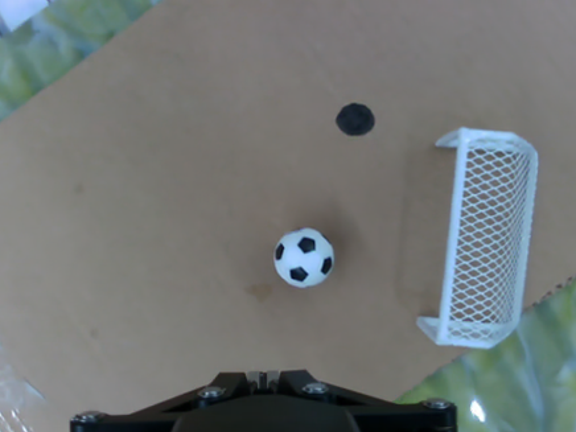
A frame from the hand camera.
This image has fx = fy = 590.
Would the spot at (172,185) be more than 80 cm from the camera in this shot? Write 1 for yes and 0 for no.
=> 0
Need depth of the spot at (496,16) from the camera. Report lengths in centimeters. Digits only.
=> 37.0
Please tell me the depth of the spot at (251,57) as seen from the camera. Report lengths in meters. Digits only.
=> 0.377
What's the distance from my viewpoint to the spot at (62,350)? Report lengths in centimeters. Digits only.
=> 38.2
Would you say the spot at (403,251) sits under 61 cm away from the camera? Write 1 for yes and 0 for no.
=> 1
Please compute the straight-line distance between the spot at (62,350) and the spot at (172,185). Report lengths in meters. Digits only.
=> 0.129
